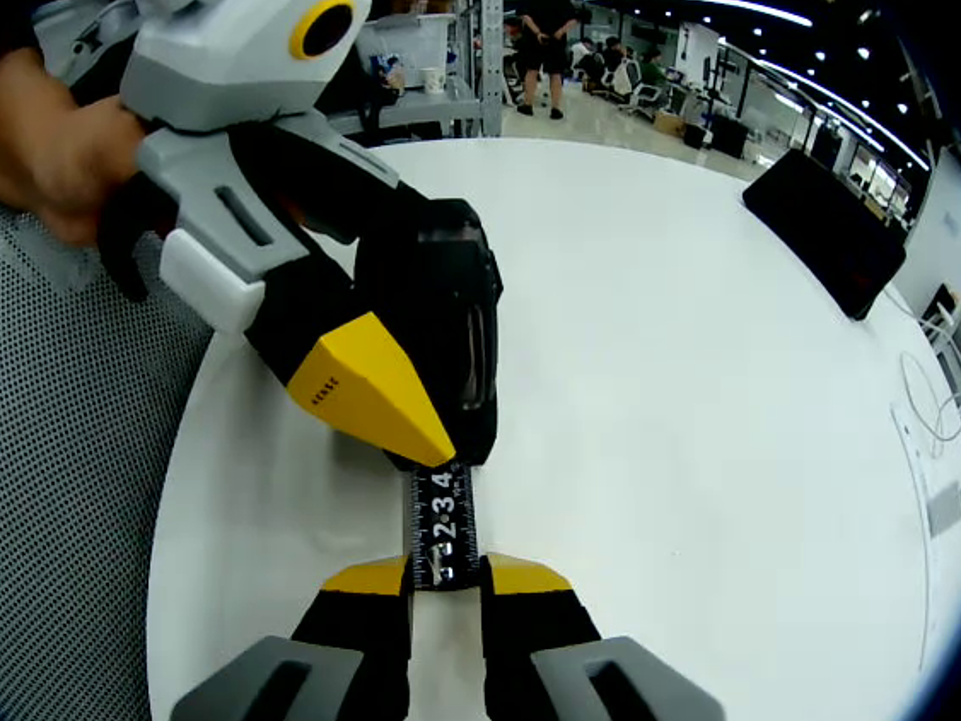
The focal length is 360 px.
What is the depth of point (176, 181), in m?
0.066
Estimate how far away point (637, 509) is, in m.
0.130
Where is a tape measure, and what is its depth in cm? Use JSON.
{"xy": [439, 504], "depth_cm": 12.1}
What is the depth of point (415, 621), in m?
0.114
